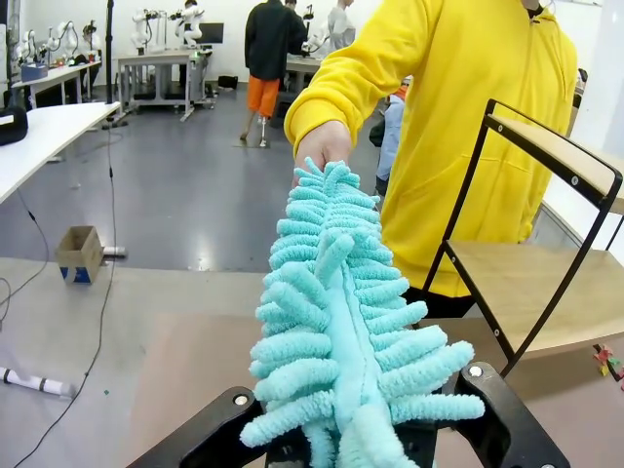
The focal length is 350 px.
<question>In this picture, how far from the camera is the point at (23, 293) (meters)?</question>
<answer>1.48 m</answer>
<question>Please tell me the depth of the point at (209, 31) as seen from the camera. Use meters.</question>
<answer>4.12 m</answer>
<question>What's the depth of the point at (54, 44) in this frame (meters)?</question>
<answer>3.18 m</answer>
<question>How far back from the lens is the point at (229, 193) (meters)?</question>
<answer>2.62 m</answer>
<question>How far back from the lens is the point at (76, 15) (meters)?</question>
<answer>3.83 m</answer>
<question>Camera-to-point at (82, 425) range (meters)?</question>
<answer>1.04 m</answer>
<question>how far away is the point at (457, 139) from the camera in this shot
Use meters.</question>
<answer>0.57 m</answer>
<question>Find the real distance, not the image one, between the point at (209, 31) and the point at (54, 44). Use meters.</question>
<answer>2.18 m</answer>
